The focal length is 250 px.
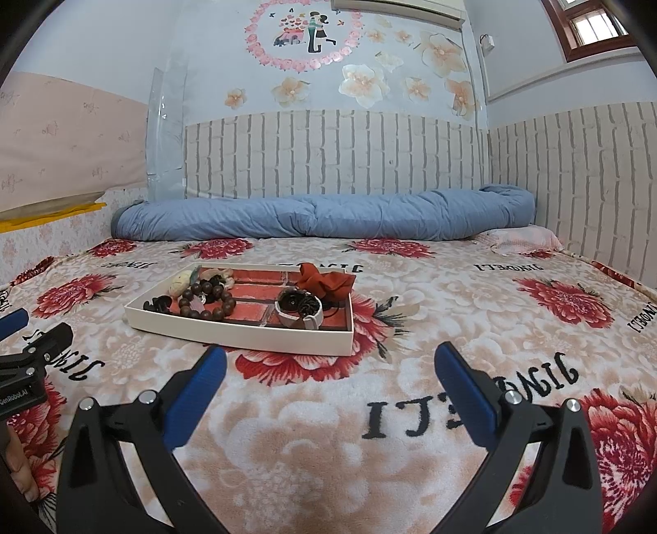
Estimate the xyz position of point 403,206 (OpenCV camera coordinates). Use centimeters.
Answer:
(29.1, -24.4, 93.9)

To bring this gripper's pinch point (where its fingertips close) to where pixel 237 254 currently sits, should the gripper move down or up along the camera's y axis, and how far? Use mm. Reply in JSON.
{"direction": "up", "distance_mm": 83}

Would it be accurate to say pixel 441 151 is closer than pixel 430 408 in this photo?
No

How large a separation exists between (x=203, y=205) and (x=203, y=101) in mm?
755

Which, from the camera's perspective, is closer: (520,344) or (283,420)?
(283,420)

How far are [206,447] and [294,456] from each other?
0.071m

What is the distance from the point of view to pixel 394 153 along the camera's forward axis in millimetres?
1238

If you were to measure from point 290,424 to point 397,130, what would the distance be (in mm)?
1407

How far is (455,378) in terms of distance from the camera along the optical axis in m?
0.086

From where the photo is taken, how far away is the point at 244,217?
905 millimetres

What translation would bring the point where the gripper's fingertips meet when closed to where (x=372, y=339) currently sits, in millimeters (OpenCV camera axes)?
(56, 56, 191)

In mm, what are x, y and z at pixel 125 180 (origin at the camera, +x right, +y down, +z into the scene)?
(-1076, -470, 953)

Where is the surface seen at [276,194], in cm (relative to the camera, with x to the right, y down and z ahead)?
(-28.0, -39.9, 129.9)

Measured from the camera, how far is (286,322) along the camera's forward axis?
335mm

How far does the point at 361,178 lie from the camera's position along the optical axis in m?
1.279

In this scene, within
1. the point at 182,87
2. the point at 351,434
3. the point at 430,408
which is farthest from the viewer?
the point at 182,87

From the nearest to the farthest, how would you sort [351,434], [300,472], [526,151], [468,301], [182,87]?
[300,472] < [351,434] < [468,301] < [526,151] < [182,87]

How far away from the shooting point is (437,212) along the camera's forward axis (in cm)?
90.1

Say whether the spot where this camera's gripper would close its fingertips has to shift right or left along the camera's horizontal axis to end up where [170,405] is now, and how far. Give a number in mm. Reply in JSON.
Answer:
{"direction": "left", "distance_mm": 52}

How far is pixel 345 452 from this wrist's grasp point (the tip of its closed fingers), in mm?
106

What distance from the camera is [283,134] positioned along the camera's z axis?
1.199 meters

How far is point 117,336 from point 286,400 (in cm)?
27.7

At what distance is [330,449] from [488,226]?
39.16 inches

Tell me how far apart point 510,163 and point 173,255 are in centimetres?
161.6

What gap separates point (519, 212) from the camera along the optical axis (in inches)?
32.34

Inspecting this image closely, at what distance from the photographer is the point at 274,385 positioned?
9.10 inches

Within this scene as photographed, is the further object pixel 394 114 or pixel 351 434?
pixel 394 114
